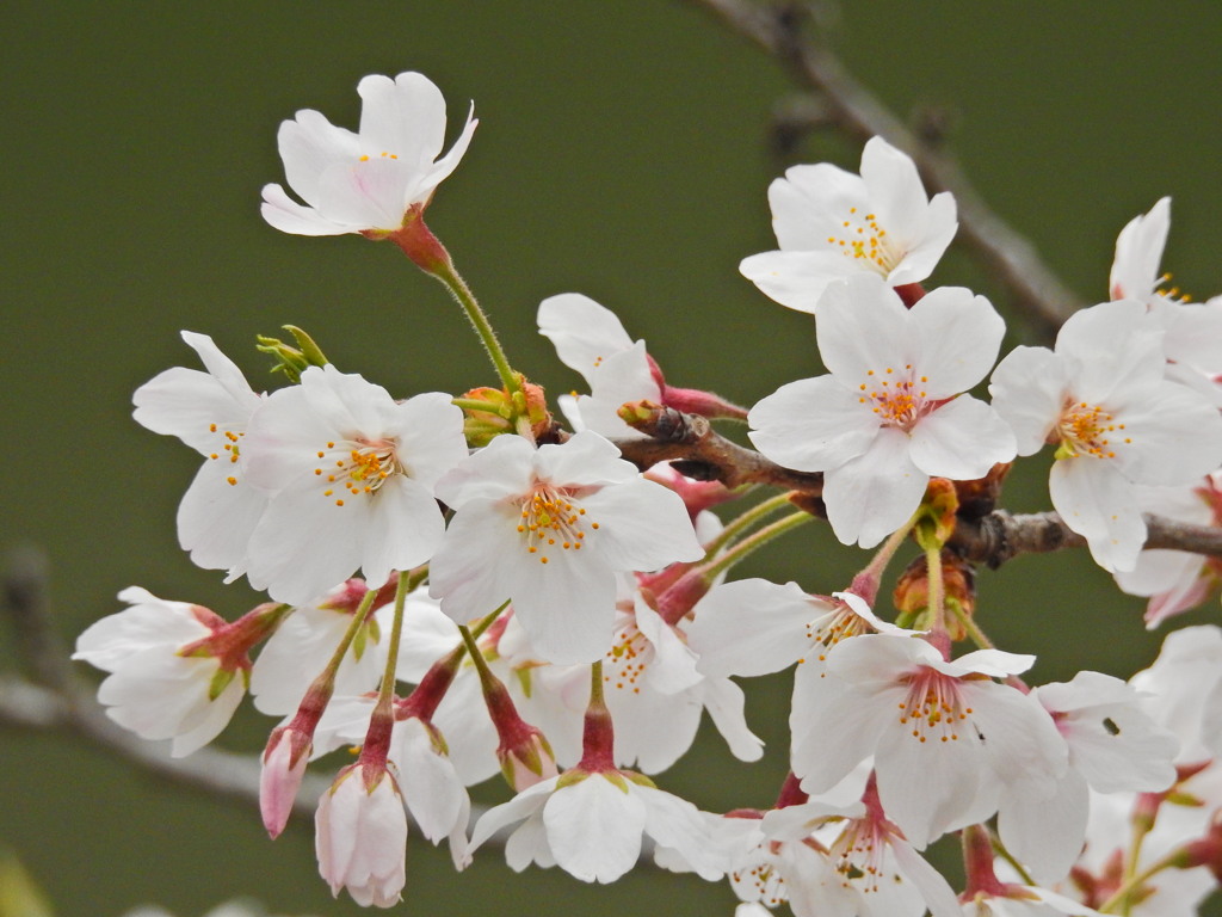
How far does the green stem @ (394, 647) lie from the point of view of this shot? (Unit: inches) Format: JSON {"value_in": 10.1}
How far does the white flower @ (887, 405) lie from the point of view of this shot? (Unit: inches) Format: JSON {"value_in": 10.0}
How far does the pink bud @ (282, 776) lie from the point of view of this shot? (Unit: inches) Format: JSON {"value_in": 9.8}
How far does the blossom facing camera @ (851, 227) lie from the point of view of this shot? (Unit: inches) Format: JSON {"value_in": 11.6}
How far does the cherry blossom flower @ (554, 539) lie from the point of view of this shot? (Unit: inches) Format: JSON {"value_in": 9.9}
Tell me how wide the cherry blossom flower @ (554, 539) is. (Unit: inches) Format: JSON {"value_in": 1.2}
